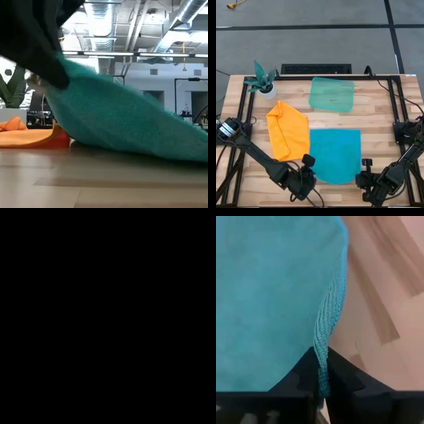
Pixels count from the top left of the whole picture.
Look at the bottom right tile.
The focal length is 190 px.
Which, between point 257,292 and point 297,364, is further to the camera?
point 257,292

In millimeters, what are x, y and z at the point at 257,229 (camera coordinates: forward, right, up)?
(221, -76, 110)

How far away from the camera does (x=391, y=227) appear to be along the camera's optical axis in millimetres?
177

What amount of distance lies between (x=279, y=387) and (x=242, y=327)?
0.554 ft

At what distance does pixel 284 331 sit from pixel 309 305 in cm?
3.7

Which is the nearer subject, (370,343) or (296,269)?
(370,343)

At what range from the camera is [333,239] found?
0.614 feet

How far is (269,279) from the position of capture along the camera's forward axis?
0.675ft

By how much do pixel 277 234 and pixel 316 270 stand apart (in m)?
0.069

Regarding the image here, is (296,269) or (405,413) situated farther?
(296,269)

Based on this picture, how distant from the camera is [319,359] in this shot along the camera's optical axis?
3.44 inches

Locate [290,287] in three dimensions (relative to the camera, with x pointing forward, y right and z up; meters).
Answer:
(0.196, -0.031, 0.034)

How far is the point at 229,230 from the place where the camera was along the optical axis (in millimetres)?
238

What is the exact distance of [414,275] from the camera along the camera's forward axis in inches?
6.48

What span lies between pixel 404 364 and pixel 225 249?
24.5cm

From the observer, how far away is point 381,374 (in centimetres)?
16.0

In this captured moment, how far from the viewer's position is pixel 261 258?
0.700ft

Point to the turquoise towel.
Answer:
[242,303]
